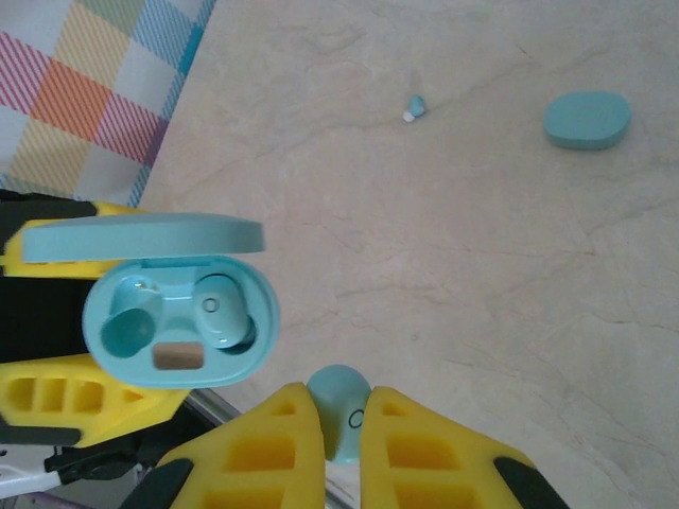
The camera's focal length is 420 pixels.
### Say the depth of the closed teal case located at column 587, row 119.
~32.0 cm

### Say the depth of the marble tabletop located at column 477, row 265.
~36.7 cm

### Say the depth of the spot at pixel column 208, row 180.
~58.9 cm

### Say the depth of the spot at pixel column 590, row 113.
~31.9 cm

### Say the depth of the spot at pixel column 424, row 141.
~41.9 cm

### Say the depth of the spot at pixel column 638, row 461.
~28.3 cm

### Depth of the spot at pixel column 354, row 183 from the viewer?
~45.4 cm

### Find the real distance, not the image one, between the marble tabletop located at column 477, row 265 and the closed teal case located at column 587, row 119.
~14.2 cm

